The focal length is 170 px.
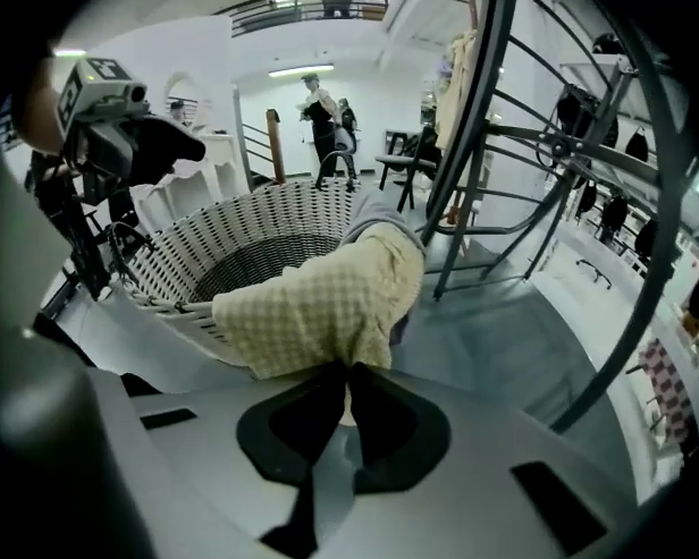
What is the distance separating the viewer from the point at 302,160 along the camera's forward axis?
3.246 metres

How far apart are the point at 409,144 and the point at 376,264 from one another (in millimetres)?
1370

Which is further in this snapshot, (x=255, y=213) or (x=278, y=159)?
(x=278, y=159)

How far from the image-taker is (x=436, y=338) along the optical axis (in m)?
0.491

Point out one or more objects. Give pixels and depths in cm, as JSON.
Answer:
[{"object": "yellow cloth", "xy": [320, 306], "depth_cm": 10.5}]

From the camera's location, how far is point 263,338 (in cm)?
10.2

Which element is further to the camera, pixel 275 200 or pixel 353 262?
pixel 275 200

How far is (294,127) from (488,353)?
440.4 centimetres

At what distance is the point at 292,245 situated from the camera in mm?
471

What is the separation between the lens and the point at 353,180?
11.11 inches

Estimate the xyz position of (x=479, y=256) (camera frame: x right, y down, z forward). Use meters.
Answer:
(0.729, -0.128, 0.820)

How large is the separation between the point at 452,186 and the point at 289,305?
362 millimetres

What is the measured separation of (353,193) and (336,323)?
0.266m

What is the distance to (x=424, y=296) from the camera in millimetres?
624

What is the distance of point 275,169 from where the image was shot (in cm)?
240.2

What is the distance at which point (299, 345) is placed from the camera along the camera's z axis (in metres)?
0.105

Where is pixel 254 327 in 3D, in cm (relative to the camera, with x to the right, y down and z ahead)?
(-6.1, 3.0, 10.0)

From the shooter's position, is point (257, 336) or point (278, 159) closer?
point (257, 336)
